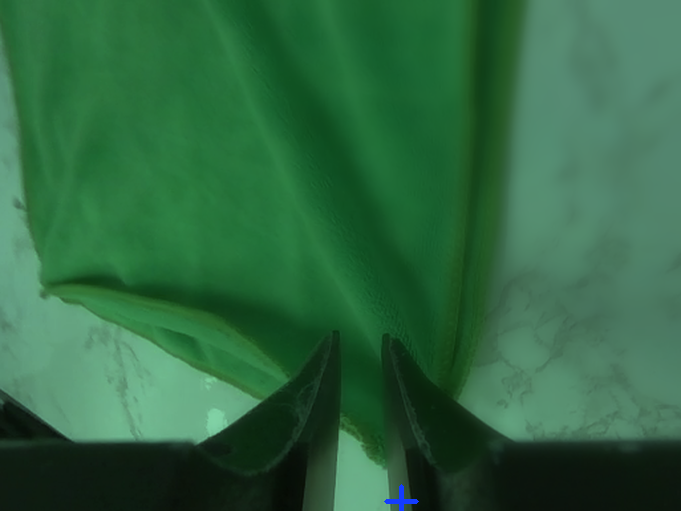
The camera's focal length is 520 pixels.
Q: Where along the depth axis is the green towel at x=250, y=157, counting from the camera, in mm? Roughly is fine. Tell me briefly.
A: 215 millimetres.
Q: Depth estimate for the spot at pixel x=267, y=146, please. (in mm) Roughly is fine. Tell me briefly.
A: Roughly 191 millimetres from the viewpoint.
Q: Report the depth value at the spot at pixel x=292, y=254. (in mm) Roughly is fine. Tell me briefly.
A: About 210 millimetres from the camera.
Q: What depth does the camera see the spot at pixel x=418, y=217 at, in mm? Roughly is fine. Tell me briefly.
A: 173 millimetres or so.
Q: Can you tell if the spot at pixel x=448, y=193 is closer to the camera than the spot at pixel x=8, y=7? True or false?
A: true
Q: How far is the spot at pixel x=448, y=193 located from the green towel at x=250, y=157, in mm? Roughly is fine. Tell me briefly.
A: About 89 millimetres, straight-line.
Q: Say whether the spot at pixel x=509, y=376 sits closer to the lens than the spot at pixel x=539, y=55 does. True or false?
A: false
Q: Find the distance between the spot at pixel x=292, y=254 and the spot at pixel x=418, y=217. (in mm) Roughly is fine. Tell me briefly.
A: Best guess: 60 millimetres.
